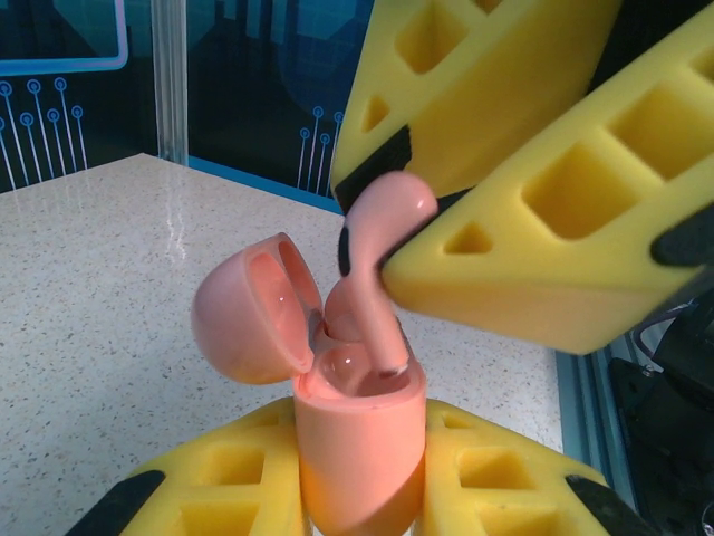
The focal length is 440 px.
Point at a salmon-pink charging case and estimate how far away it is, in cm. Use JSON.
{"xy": [263, 329], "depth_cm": 5.7}
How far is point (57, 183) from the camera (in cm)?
60.5
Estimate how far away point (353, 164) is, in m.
0.070
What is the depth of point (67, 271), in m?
0.443
